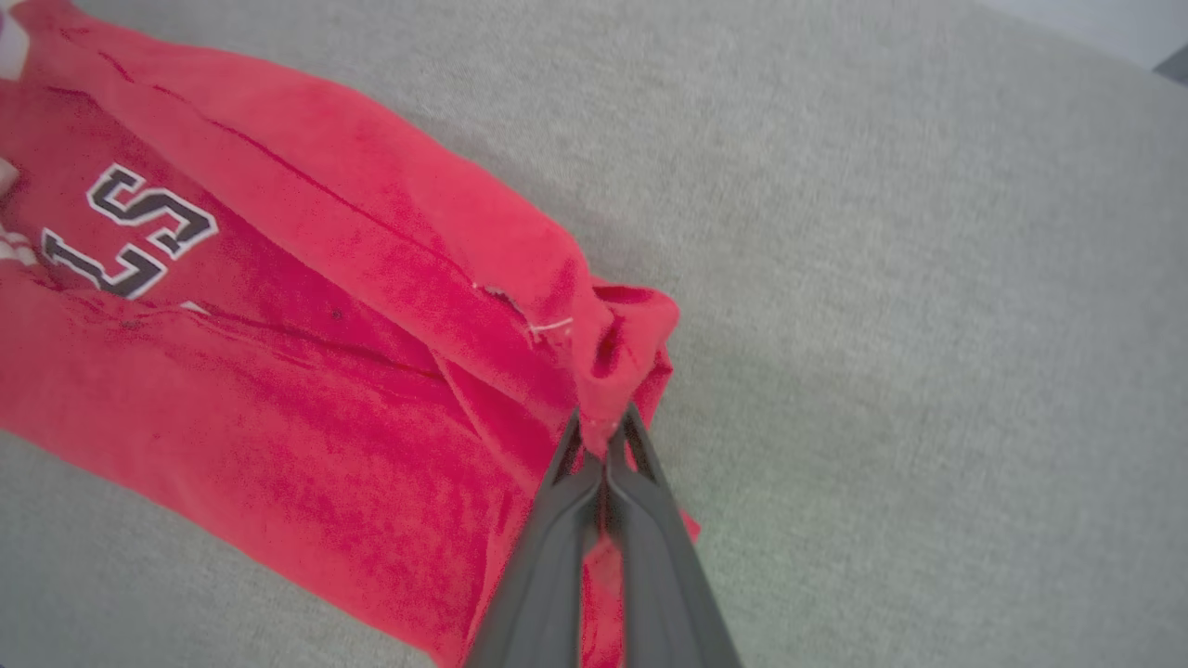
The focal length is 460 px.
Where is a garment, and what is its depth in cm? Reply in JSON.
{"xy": [316, 332], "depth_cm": 17.4}
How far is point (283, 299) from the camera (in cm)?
17.6
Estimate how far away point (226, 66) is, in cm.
17.5
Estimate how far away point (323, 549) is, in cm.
15.8
